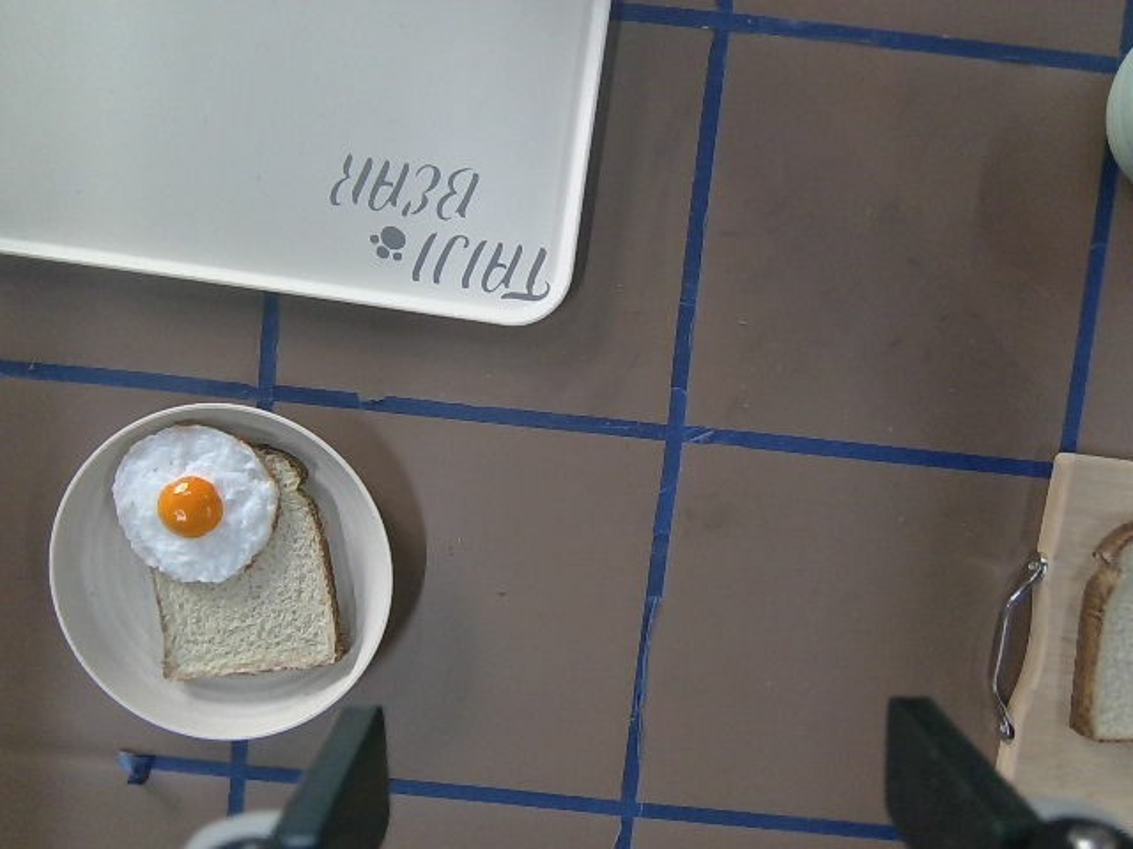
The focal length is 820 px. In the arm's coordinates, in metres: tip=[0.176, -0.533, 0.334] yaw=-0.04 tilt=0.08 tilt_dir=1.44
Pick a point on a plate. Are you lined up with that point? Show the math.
Plate: at (103, 600)
Where the gripper would land: (588, 501)
Offset right in the image ~ -0.289 m
Offset up in the image ~ -0.051 m
Image right, in the arm's axes = (cos(yaw), sin(yaw)) = (cos(-0.04), sin(-0.04)) = (0.999, -0.040)
Image up, in the arm's axes = (-sin(yaw), cos(yaw)) = (0.040, 0.999)
Move = offset right * image right + offset up * image up = -0.289 * (0.999, -0.040) + (-0.051) * (0.040, 0.999) = (-0.291, -0.039) m
Goal = tip + move = (0.176, -0.533) + (-0.291, -0.039) = (-0.115, -0.572) m
Length of the move = sqrt((-0.291)**2 + (-0.039)**2) = 0.294 m
Lined up (within 0.02 m)? 0.294 >= 0.02, so no
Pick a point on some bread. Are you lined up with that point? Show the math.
Bread: at (1103, 664)
Where the gripper would land: (588, 501)
Offset right in the image ~ 0.298 m
Offset up in the image ~ -0.101 m
Image right, in the arm's axes = (cos(yaw), sin(yaw)) = (cos(-0.04), sin(-0.04)) = (0.999, -0.040)
Image up, in the arm's axes = (-sin(yaw), cos(yaw)) = (0.040, 0.999)
Move = offset right * image right + offset up * image up = 0.298 * (0.999, -0.040) + (-0.101) * (0.040, 0.999) = (0.294, -0.113) m
Goal = tip + move = (0.176, -0.533) + (0.294, -0.113) = (0.470, -0.646) m
Length of the move = sqrt(0.294**2 + (-0.113)**2) = 0.315 m
Lined up (within 0.02 m)? 0.315 >= 0.02, so no
